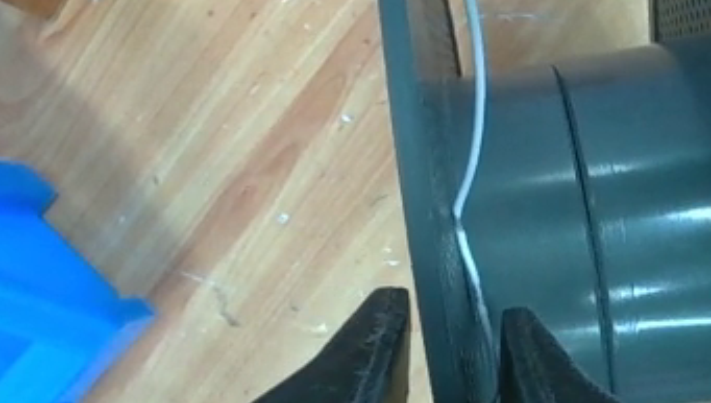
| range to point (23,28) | 13.0 in |
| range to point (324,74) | 12.2 in |
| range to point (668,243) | 6.3 in |
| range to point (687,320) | 6.3 in |
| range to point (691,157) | 6.3 in |
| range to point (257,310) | 12.3 in |
